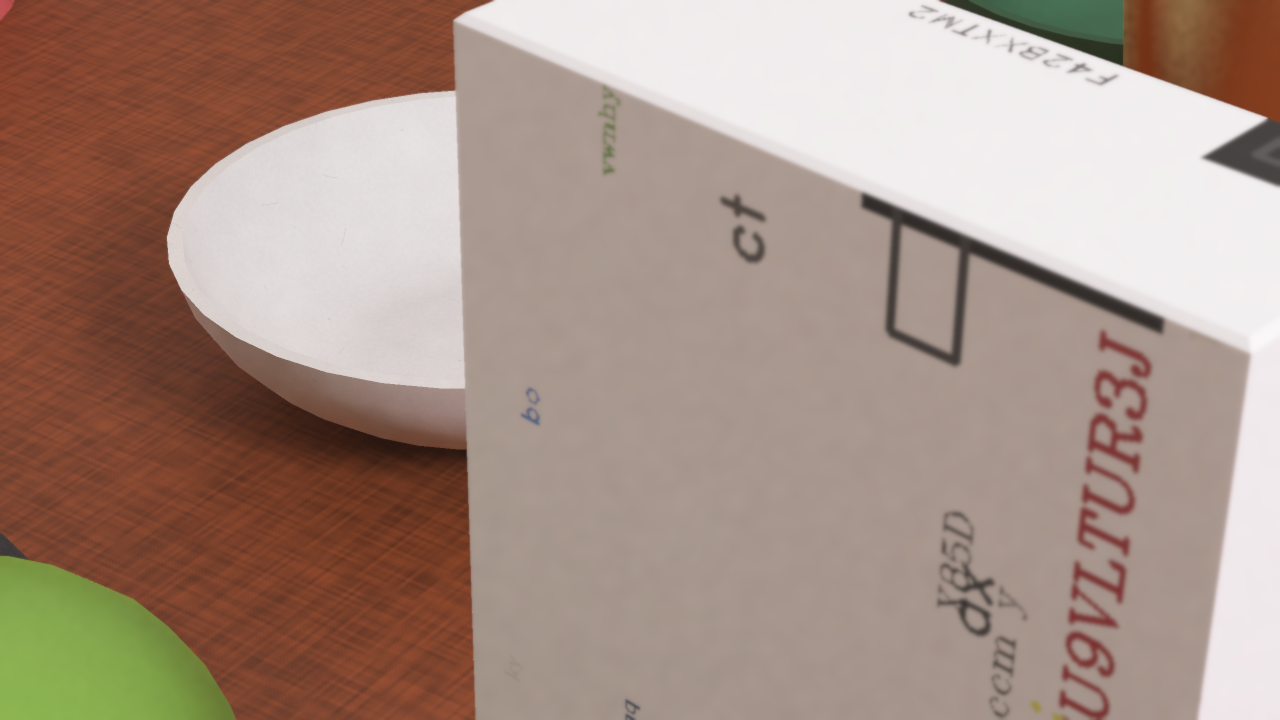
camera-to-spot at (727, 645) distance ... 10 inches
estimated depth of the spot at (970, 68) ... 10 inches
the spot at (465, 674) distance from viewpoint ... 18 inches
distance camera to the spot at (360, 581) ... 19 inches
